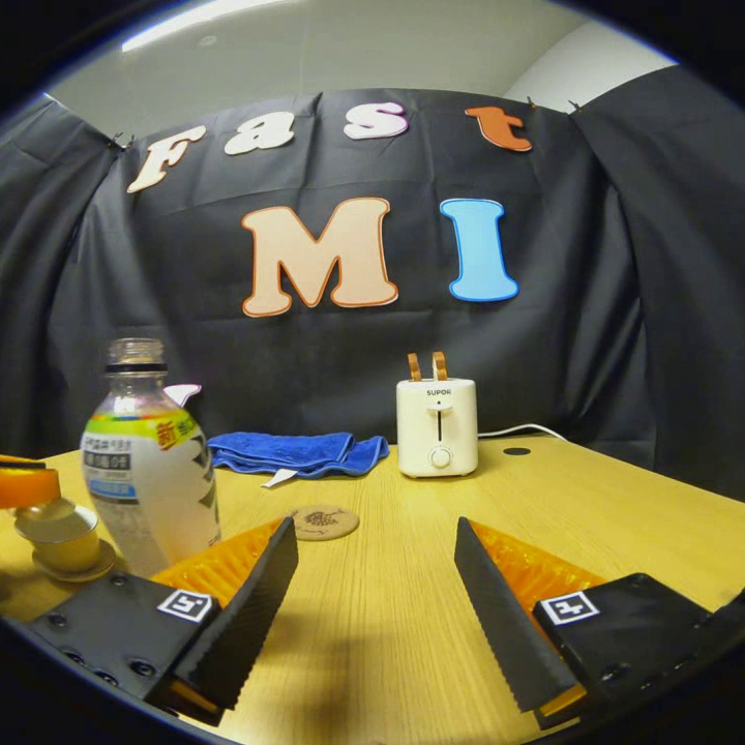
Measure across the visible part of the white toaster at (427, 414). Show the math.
Actual size ≈ 12.7 cm
Edges: (395, 416), (477, 413)
Size in the image = √((477 − 395)² + (416 − 413)²) = 82 px
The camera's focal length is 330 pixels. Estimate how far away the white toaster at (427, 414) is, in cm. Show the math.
Depth = focal length × actual size / size in the image = 330 × 12.7 / 82 = 51.1 cm
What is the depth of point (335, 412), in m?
0.788
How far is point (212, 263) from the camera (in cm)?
74.0
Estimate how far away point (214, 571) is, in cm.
8.8
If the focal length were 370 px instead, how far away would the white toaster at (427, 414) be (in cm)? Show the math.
Depth = focal length × actual size / size in the image = 370 × 12.7 / 82 = 57.3 cm
